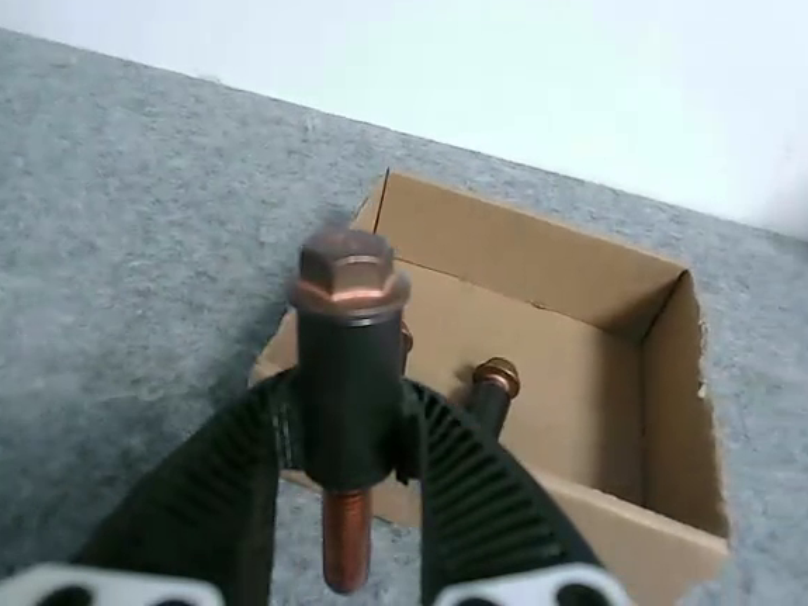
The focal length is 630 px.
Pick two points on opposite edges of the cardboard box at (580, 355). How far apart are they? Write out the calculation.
True size ≈ 18.9 cm
Endpoints: (396, 173), (719, 494)
Size in the image = √((719 − 396)² + (494 − 173)²) = 455 px
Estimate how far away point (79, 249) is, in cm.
29.6
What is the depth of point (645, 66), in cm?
40.5
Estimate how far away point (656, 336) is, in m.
0.302
